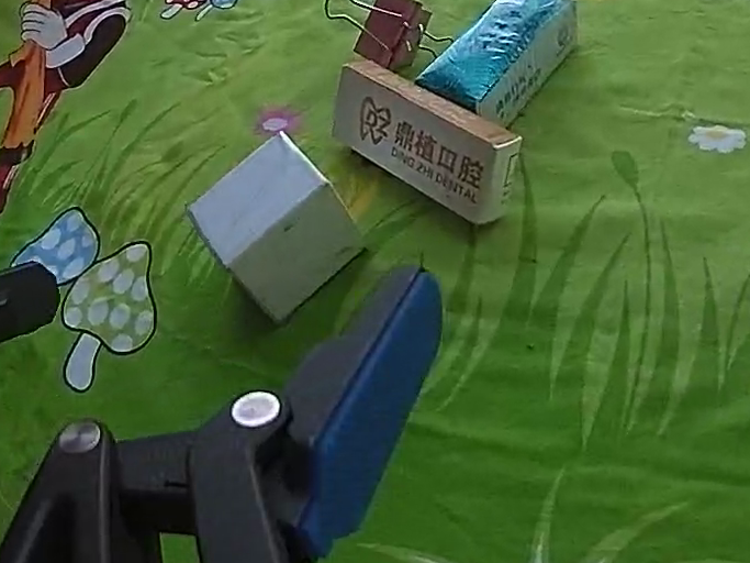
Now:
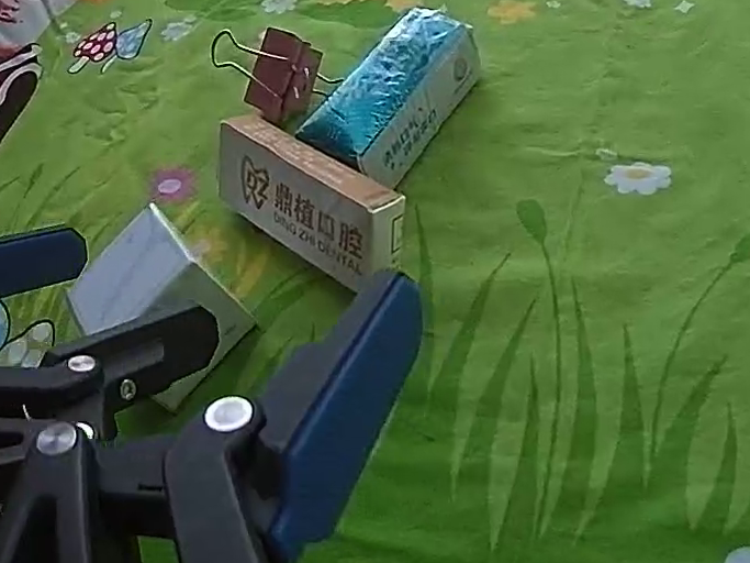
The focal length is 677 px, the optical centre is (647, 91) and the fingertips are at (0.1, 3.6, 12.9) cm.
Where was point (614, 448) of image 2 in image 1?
[693, 359]
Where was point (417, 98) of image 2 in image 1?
[528, 57]
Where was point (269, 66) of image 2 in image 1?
[382, 21]
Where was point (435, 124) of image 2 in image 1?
[538, 82]
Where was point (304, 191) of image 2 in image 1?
[428, 128]
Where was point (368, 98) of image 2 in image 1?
[484, 53]
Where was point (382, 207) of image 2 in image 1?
[503, 144]
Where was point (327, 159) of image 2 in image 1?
[447, 103]
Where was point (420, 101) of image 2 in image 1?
[529, 60]
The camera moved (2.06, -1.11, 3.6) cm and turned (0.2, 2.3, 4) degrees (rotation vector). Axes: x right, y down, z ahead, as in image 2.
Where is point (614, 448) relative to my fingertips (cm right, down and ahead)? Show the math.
Match in image 1: (693, 359)
Lens distortion: too large to triangulate
Estimated depth ~ 15.8 cm
Right of the camera ~ -0.9 cm
Down from the camera ~ 9.2 cm
Offset = (right, down, depth) - fingertips = (-0.9, 9.2, 15.8) - (0.1, 3.6, 12.9) = (-1.0, 5.6, 2.9) cm
Between the fingers? no
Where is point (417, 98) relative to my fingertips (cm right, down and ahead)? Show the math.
Match in image 1: (528, 57)
Lens distortion: too large to triangulate
Estimated depth ~ 21.9 cm
Right of the camera ~ -7.7 cm
Down from the camera ~ 0.2 cm
Offset = (right, down, depth) - fingertips = (-7.7, 0.2, 21.9) - (0.1, 3.6, 12.9) = (-7.8, -3.4, 9.0) cm
Between the fingers? no
